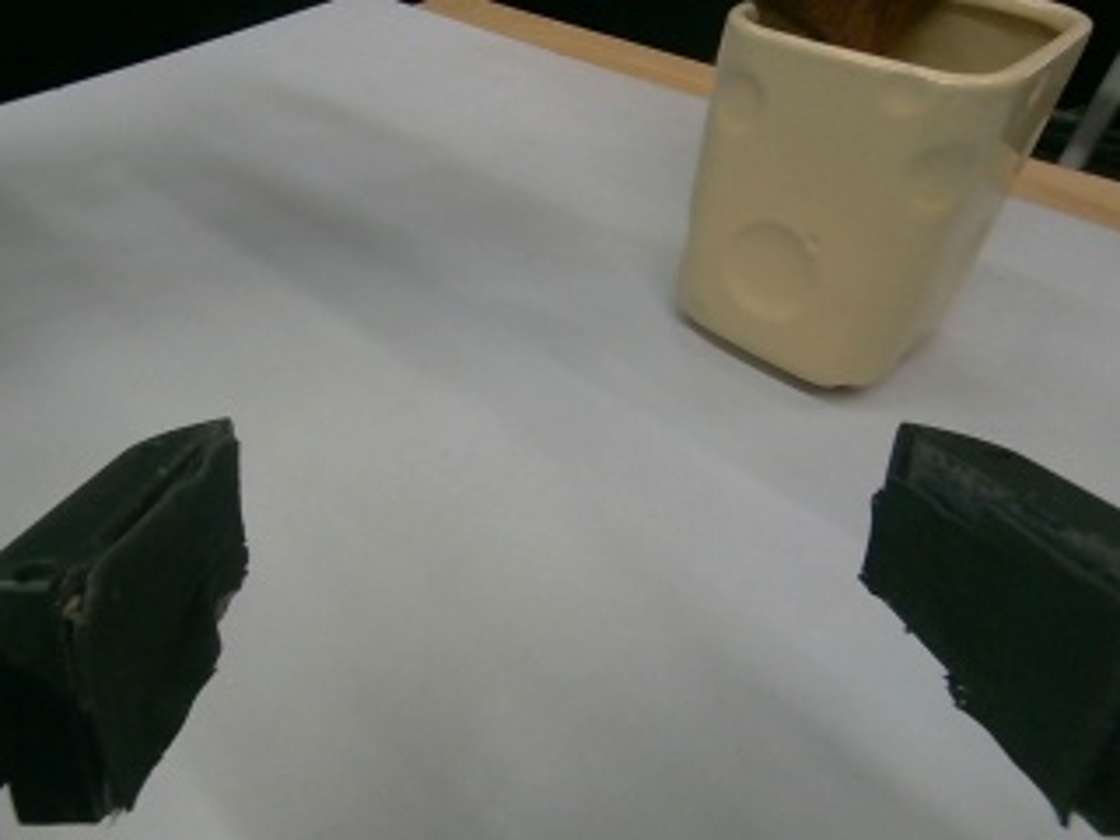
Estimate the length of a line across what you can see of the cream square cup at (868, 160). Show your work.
Physical span ≈ 9.8 cm
Edges: (714, 84), (993, 223)
Span in pixels = sqrt((993 - 714)^2 + (223 - 84)^2) = 312 px
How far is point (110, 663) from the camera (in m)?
0.065
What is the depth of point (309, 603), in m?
0.210
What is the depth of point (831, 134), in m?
0.207
